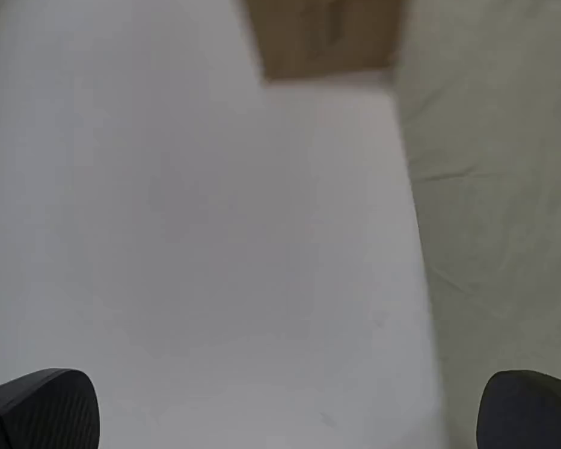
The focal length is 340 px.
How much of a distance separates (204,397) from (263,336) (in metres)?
0.336

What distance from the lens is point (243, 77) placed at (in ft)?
4.171

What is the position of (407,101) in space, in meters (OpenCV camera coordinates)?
(0.372, -0.356, 0.905)

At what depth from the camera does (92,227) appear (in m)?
1.298

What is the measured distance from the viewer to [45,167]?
1.365 metres

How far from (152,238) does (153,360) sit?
47.3cm

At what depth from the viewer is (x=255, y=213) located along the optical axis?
3.955ft

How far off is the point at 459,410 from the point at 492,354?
42.9cm

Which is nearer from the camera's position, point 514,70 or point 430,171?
point 514,70

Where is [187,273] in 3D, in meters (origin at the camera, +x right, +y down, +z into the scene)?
(-0.338, 0.181, 1.213)

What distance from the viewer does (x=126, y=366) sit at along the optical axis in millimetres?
1205

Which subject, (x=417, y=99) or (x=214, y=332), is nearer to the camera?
(x=417, y=99)

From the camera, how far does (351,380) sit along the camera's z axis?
42.01 inches

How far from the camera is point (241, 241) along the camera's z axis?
1.199 meters

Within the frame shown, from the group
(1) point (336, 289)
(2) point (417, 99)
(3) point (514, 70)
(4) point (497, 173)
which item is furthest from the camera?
(1) point (336, 289)

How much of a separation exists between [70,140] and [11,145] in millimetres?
458

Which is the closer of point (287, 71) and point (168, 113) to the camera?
point (287, 71)

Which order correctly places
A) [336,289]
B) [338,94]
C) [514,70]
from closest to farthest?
[514,70]
[336,289]
[338,94]

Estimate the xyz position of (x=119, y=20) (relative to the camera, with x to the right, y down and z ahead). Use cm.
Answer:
(-81.8, -101.7, 139.2)

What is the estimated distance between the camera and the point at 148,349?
1200mm

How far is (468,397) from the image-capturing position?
87.8cm

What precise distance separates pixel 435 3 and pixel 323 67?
0.699m

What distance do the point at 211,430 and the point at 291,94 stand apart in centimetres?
131.2
